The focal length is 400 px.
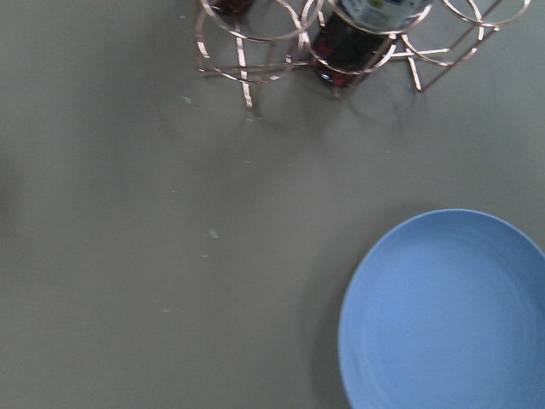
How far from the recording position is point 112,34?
0.38 meters

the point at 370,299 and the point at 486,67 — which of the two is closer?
the point at 370,299

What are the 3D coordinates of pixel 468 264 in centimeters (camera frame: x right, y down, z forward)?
(19.0, 5.6, 38.3)

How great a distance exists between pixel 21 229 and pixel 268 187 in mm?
215

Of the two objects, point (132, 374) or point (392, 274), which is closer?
point (132, 374)

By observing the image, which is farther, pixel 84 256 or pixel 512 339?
pixel 512 339

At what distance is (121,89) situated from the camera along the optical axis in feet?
1.21

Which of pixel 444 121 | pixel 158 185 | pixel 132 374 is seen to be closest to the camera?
pixel 132 374

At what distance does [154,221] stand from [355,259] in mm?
186

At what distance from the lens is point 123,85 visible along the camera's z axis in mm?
370

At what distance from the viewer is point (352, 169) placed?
0.39 meters

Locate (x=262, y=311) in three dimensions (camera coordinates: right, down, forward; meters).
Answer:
(-0.009, 0.092, 0.349)

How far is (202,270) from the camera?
34.8 cm

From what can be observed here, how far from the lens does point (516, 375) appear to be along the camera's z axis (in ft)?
1.20

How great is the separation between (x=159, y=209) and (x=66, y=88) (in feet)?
0.46

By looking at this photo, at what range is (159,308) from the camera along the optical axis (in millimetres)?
337

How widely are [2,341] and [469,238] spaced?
1.380 feet

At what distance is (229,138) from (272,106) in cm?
5.5

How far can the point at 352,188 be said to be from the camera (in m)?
0.38

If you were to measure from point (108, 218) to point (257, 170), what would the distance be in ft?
0.46

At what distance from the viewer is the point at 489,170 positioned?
0.41 m

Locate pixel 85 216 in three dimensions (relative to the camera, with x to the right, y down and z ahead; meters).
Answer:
(-0.162, 0.008, 0.343)

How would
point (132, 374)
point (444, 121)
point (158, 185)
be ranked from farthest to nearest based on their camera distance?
1. point (444, 121)
2. point (158, 185)
3. point (132, 374)
